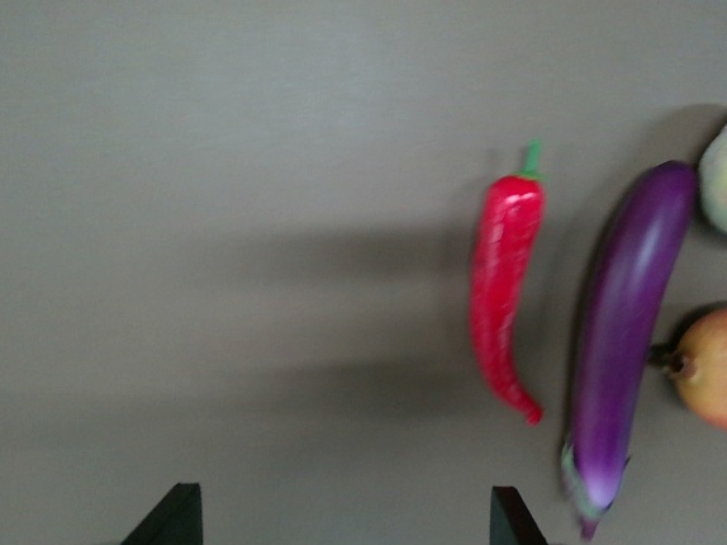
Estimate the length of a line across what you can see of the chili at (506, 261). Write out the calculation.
Physical size ≈ 14.1 cm
Edge pixels: (504, 401), (508, 175)
Apparent size = sqrt((508 - 504)^2 + (401 - 175)^2) = 226 px
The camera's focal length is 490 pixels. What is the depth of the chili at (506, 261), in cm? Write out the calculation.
Depth = focal length * physical size / apparent size = 490 * 14.1 / 226 = 30.6 cm
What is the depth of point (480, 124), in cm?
27.7
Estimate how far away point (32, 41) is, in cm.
25.3
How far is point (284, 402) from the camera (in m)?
0.32
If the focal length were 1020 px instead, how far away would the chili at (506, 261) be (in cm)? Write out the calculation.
Depth = focal length * physical size / apparent size = 1020 * 14.1 / 226 = 63.6 cm
